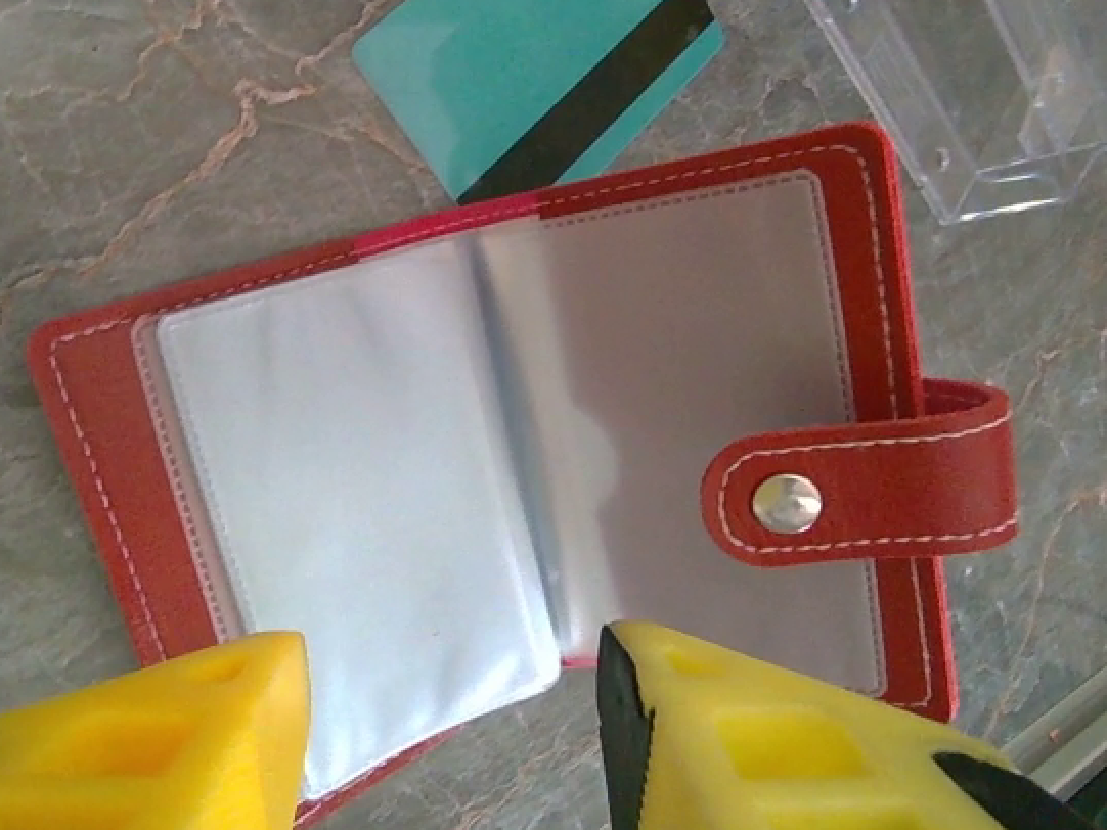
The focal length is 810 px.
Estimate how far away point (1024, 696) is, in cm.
30.2
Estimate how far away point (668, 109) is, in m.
0.188
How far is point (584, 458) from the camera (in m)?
0.159
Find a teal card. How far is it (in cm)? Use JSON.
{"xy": [545, 39], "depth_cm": 16.9}
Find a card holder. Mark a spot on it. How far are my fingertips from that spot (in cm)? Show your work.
Where the fingertips would meet: at (452, 665), depth ≈ 9.4 cm
Card holder: at (494, 428), depth ≈ 15.6 cm
Forward = object depth - fingertip depth = 15.6 - 9.4 = 6.2 cm
Right of the fingertips ≈ 0.9 cm
Down from the fingertips ≈ -2.3 cm
Distance = sqrt(forward^2 + right^2 + down^2) = sqrt(6.2^2 + 0.9^2 + (-2.3)^2) = 6.7 cm
